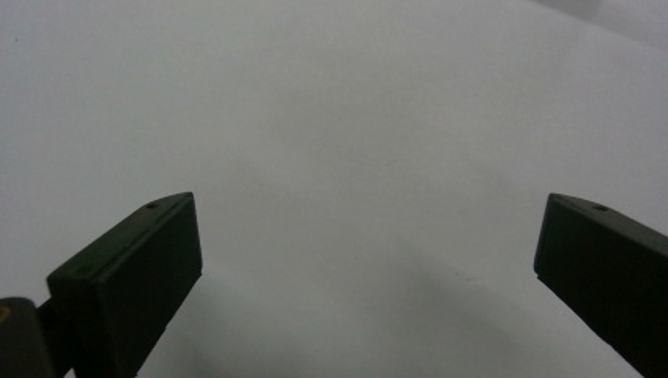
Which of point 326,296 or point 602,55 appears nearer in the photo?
point 326,296

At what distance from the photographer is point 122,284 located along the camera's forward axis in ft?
0.197

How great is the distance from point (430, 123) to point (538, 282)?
8.0cm

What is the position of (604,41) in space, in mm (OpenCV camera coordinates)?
(138, -75, 173)

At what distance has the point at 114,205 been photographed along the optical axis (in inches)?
5.83

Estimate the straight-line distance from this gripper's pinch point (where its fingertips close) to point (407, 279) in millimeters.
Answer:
42

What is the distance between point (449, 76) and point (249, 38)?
4.10 inches

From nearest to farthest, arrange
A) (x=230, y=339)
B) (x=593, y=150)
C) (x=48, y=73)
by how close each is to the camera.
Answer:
1. (x=230, y=339)
2. (x=593, y=150)
3. (x=48, y=73)

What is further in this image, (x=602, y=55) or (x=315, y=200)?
(x=602, y=55)

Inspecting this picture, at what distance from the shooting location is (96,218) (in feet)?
0.481

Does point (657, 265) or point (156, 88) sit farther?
point (156, 88)

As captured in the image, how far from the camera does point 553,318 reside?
12.8 centimetres

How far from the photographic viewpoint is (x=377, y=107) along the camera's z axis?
162mm

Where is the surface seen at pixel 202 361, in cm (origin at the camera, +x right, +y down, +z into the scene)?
(-4.8, 6.4, 12.6)

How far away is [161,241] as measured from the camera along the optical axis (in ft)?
0.237

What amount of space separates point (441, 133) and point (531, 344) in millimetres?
92

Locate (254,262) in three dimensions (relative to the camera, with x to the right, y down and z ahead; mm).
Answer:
(-32, 30, 138)

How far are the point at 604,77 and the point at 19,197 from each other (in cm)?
27.7

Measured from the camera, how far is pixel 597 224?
0.240 feet

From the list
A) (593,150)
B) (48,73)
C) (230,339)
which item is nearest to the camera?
(230,339)

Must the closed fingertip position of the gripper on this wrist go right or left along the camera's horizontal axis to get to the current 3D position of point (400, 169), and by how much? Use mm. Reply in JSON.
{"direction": "right", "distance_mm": 21}

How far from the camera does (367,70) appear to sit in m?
0.170

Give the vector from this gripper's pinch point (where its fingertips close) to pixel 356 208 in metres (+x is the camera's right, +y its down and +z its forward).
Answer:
(0.001, 0.002, 0.033)

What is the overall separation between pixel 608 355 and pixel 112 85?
0.799 ft

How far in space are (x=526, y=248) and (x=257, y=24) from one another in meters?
0.169

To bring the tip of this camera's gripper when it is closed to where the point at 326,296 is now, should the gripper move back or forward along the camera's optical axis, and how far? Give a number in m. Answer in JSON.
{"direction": "forward", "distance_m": 0.021}

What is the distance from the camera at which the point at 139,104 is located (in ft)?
0.545
